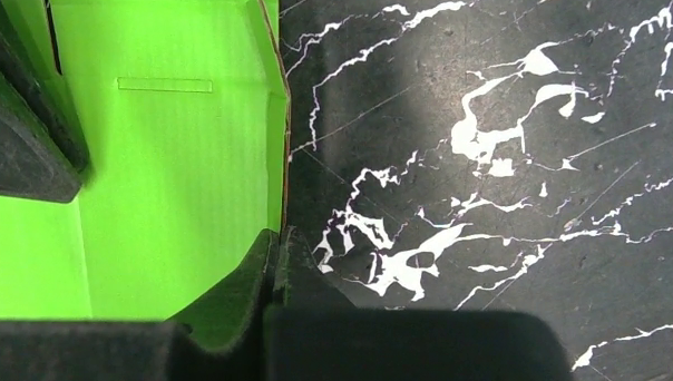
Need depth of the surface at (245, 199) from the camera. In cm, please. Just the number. 16.4
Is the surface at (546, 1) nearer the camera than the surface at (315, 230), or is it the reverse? surface at (546, 1)
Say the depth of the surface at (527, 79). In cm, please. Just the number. 15.1
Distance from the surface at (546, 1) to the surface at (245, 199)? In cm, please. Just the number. 11.2
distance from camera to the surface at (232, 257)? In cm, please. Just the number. 17.0
